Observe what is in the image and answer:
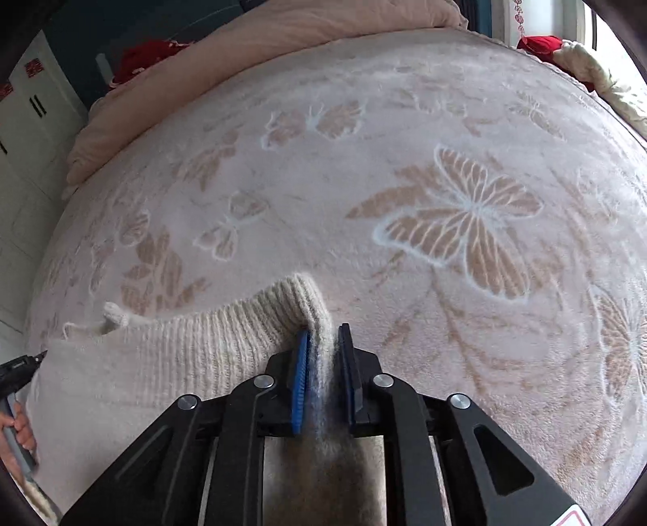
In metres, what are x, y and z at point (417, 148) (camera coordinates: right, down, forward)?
(0.080, -0.107, 0.189)

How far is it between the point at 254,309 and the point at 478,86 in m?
0.42

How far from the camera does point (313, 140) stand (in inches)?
8.84

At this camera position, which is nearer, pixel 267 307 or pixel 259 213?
pixel 267 307

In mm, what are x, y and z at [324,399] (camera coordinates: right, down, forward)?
(-1, 59, 105)

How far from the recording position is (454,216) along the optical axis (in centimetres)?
14.8

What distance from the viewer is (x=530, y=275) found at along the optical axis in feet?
0.38

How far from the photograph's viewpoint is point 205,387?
0.382ft

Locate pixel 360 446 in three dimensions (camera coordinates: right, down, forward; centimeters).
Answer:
(1.5, 7.9, 9.2)

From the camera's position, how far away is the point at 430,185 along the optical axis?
165 mm

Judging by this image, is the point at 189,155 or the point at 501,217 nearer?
the point at 501,217

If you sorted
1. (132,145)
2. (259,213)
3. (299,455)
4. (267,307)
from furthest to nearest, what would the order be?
1. (132,145)
2. (259,213)
3. (267,307)
4. (299,455)

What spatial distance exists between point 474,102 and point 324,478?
1.274 ft

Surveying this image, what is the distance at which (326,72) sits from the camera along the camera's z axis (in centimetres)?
34.9

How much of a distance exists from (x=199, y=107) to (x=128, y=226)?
1.235ft

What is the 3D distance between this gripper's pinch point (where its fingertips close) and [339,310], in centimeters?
1.8

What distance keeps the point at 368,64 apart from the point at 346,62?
0.191 ft

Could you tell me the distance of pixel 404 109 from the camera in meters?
0.23

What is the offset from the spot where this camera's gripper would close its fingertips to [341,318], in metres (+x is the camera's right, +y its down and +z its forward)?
(0.007, -0.012, 0.004)

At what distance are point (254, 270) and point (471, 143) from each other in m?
0.22

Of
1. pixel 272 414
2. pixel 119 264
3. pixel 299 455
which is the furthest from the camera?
pixel 119 264

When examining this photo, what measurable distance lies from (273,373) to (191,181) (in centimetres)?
25.5

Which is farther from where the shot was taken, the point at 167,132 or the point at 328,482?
the point at 167,132

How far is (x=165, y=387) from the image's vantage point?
0.12 meters

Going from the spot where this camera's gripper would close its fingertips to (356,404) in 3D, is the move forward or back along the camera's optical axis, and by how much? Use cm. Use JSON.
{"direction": "back", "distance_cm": 6.0}

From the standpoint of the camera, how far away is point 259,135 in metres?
0.26

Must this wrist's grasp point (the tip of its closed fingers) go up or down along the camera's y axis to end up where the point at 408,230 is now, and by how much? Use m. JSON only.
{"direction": "up", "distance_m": 0.063}
